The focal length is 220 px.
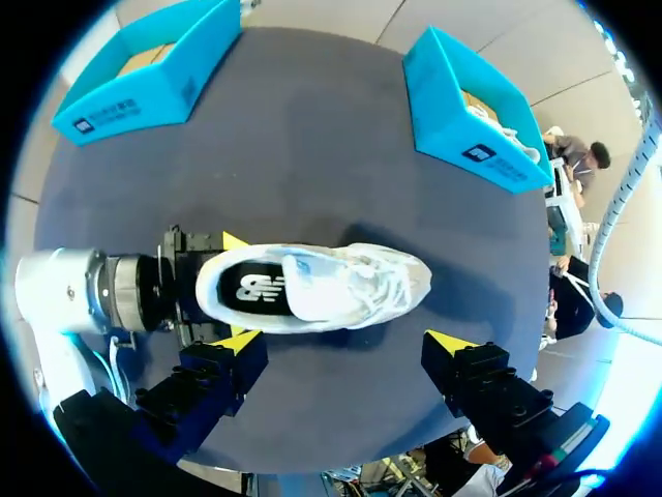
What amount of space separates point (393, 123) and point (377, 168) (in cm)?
11.2

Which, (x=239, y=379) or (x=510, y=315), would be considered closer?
(x=239, y=379)

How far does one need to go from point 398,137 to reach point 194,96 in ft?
1.226

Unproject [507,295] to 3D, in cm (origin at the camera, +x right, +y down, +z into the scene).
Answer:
(40.7, 10.2, 43.1)

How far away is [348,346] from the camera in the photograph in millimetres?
305

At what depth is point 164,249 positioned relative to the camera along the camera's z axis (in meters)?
0.171

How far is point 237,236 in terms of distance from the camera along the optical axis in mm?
265

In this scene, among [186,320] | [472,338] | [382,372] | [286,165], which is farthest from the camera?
[472,338]

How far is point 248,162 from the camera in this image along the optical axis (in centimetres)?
27.1

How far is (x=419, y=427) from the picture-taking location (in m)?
0.343

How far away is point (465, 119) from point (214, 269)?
0.363 meters

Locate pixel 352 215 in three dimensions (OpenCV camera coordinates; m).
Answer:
(0.010, -0.057, 0.314)

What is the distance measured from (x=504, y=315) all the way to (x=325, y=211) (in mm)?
494

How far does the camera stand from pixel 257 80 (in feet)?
0.892

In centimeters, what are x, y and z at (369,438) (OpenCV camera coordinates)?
(4.7, 35.4, 30.9)

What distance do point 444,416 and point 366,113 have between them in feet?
2.163

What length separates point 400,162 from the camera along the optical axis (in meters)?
0.345

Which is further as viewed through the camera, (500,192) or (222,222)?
(500,192)

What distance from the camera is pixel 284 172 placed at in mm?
287

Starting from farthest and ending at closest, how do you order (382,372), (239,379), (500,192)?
(500,192) > (382,372) > (239,379)

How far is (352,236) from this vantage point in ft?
1.026

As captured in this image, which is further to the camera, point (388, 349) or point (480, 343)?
point (480, 343)

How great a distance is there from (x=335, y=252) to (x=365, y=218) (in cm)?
13.0
